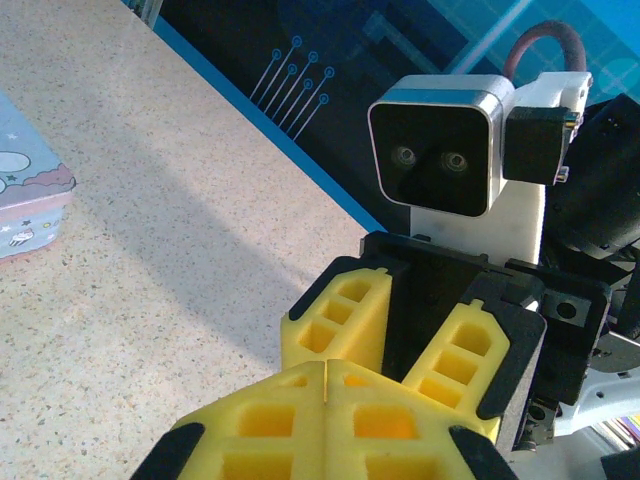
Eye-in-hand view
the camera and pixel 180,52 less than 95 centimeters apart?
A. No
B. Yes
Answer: B. Yes
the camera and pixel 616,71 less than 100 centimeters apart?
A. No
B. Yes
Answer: B. Yes
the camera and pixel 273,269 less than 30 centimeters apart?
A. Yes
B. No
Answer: B. No
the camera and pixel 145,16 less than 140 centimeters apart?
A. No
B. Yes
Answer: B. Yes
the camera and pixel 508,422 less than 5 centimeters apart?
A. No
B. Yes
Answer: A. No
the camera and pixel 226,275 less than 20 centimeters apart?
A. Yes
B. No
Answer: B. No
